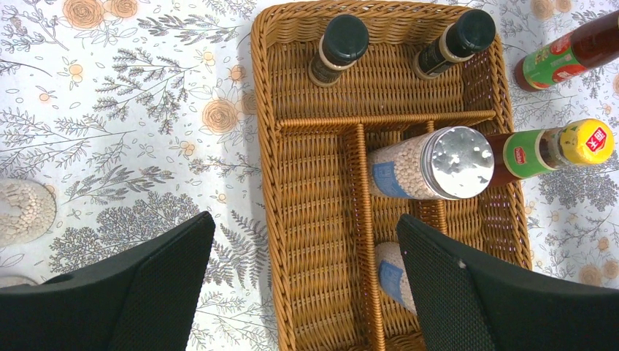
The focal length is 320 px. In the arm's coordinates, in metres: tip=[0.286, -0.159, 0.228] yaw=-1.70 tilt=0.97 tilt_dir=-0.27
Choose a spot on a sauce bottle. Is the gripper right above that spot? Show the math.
Sauce bottle: pixel (585, 49)
Spot straight below the gripper: (274, 211)
Offset right in the picture ≈ 0.343 m
Offset up in the picture ≈ 0.183 m
Picture right, in the arm's axes = (cos(yaw), sin(yaw)) = (cos(-1.70), sin(-1.70)) = (-0.129, -0.992)
Picture up, in the arm's axes = (-sin(yaw), cos(yaw)) = (0.992, -0.129)
Move = offset right * picture right + offset up * picture up = 0.343 * (-0.129, -0.992) + 0.183 * (0.992, -0.129) = (0.137, -0.364) m
Goal = tip + move = (0.286, -0.159) + (0.137, -0.364) = (0.423, -0.523) m
Length of the move = sqrt(0.137^2 + (-0.364)^2) = 0.389 m
Lined up (within 0.02 m)? 0.389 >= 0.02, so no
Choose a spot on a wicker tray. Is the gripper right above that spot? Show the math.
Wicker tray: pixel (323, 124)
Spot straight below the gripper: (274, 211)
Offset right in the picture ≈ 0.049 m
Offset up in the picture ≈ 0.088 m
Picture right, in the arm's axes = (cos(yaw), sin(yaw)) = (cos(-1.70), sin(-1.70)) = (-0.129, -0.992)
Picture up, in the arm's axes = (-sin(yaw), cos(yaw)) = (0.992, -0.129)
Move = offset right * picture right + offset up * picture up = 0.049 * (-0.129, -0.992) + 0.088 * (0.992, -0.129) = (0.081, -0.060) m
Goal = tip + move = (0.286, -0.159) + (0.081, -0.060) = (0.367, -0.219) m
Length of the move = sqrt(0.081^2 + (-0.060)^2) = 0.101 m
Lined up (within 0.02 m)? 0.101 >= 0.02, so no
